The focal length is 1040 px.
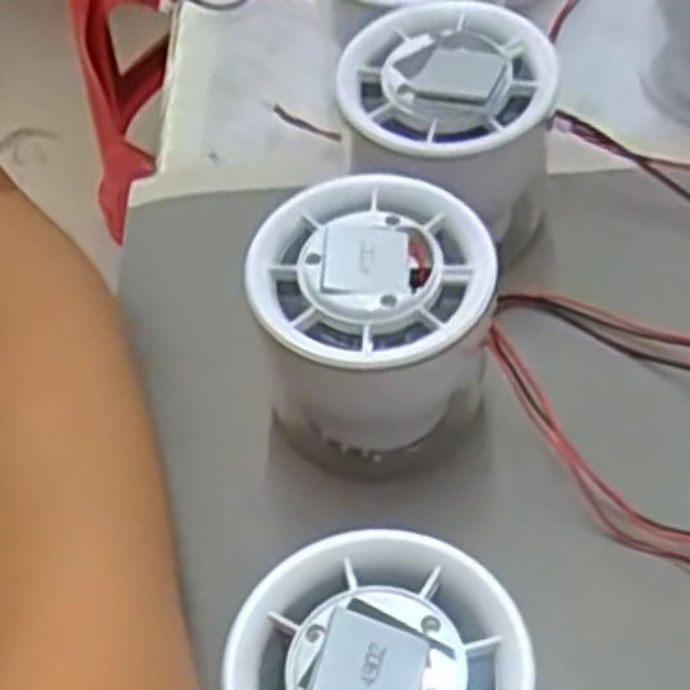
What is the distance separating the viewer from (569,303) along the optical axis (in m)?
0.302

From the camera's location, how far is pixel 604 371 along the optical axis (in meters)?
0.295

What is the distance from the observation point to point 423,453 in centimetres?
27.8

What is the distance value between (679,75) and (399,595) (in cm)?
22.7

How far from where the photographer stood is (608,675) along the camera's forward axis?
23.8 centimetres

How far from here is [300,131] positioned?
356 mm

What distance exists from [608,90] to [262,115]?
4.61 inches

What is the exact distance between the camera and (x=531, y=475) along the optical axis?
271 mm

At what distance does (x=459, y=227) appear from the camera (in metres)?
0.256

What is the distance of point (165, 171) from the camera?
0.361m

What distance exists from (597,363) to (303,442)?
0.283ft

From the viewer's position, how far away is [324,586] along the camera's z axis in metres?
0.202

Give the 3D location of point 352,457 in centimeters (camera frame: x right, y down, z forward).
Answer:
(0.2, 3.1, 27.9)

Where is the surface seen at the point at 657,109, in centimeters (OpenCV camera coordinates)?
(10.2, -7.4, 35.9)

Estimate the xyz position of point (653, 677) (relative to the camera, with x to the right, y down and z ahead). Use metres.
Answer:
(0.073, 0.079, 0.237)
